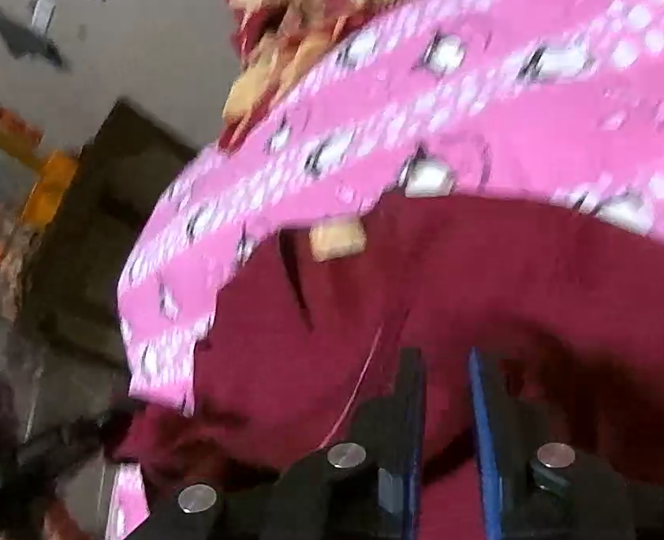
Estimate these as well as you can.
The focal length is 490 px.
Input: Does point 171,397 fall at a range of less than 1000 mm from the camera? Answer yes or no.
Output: Yes.
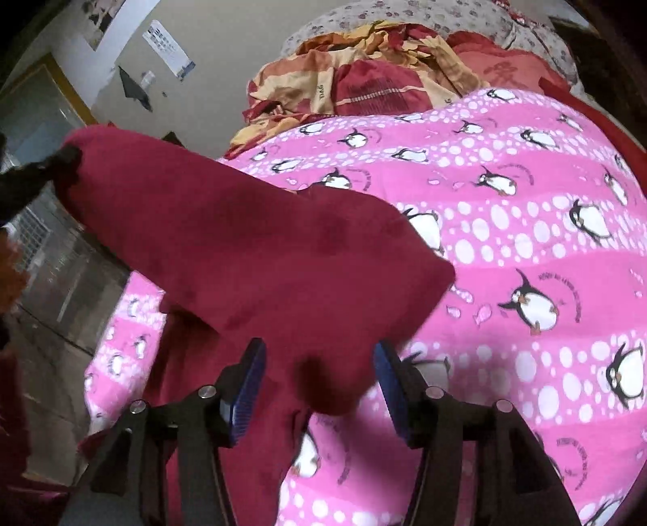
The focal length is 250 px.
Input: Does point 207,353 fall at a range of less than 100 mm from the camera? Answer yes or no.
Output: No.
